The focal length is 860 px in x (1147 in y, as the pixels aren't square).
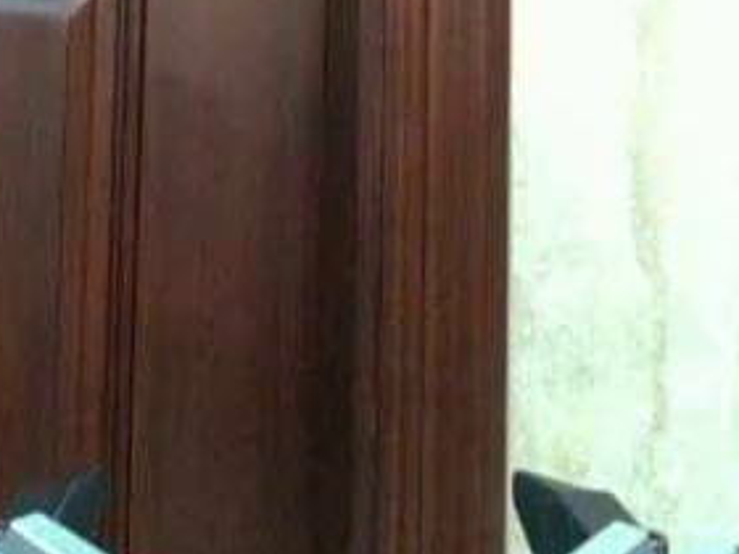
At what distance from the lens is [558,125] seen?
1.524ft

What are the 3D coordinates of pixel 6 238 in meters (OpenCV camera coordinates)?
(-0.216, -0.017, 0.487)

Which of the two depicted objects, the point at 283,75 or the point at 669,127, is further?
the point at 283,75

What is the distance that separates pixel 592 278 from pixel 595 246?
13mm

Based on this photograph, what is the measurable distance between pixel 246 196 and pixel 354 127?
0.288ft

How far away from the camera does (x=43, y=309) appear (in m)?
0.49

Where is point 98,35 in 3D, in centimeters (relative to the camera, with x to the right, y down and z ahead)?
(-16.4, -10.9, 49.9)

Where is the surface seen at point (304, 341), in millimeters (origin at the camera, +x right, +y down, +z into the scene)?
(-42, 29, 530)

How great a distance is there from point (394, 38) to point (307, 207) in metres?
0.12

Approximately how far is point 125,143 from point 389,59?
0.17 metres

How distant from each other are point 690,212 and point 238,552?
296mm

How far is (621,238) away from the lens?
47.3 centimetres

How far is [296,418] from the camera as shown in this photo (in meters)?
0.53

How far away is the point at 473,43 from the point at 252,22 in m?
0.15

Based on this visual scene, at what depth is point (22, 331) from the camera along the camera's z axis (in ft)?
1.61

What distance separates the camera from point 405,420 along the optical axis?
1.433 ft

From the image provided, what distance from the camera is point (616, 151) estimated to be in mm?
472

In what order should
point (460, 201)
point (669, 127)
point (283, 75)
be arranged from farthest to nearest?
point (283, 75) → point (669, 127) → point (460, 201)

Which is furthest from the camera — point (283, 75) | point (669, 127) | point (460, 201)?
point (283, 75)

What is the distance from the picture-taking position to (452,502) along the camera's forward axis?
0.43m

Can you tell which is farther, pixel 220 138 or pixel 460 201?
pixel 220 138

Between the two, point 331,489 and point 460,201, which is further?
point 331,489

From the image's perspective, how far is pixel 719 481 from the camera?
48.5 cm
